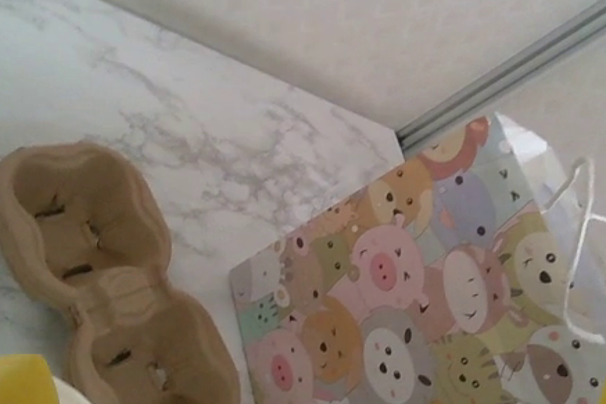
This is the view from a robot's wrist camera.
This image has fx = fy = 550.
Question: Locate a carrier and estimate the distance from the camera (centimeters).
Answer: (110,306), 32cm

